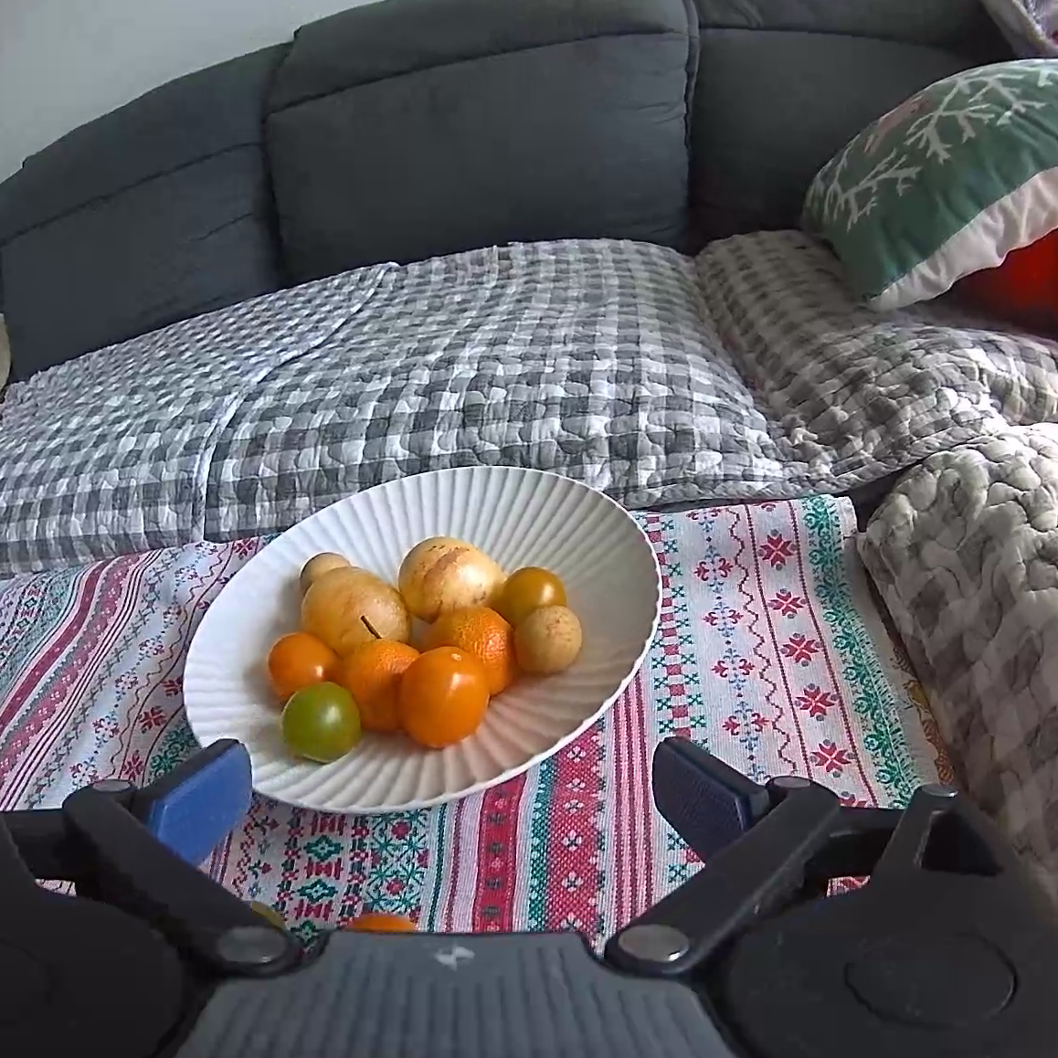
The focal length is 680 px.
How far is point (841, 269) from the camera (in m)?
0.483
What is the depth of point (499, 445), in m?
0.377
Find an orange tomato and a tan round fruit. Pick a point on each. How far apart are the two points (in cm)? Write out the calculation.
Orange tomato: at (444, 686), depth ≈ 23.4 cm
Tan round fruit: at (550, 637), depth ≈ 25.0 cm
Offset in the image plane ≈ 4.2 cm
Depth offset = 25.0 - 23.4 = 1.6 cm
Straight-line distance = √(offset in the image plane² + depth offset²) = √(4.2² + 1.6²) = 4.5 cm
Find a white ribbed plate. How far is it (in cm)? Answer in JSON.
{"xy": [525, 517], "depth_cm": 33.5}
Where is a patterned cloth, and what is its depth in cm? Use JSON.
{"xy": [657, 377], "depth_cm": 37.9}
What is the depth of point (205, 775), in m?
0.108
